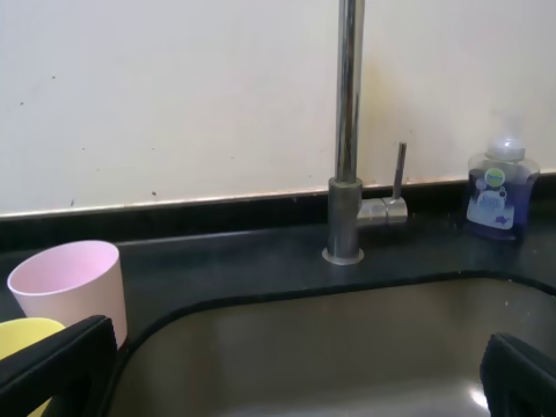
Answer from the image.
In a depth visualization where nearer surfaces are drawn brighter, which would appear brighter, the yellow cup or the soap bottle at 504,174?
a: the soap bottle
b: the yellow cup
b
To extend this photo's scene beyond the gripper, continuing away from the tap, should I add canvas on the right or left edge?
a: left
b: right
a
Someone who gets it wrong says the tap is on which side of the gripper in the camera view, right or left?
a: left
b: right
a
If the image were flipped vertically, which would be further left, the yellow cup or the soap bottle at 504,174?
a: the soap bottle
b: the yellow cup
b
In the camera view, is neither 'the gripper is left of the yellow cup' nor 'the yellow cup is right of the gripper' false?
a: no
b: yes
a
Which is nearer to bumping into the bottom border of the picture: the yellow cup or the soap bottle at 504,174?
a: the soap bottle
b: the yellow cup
b
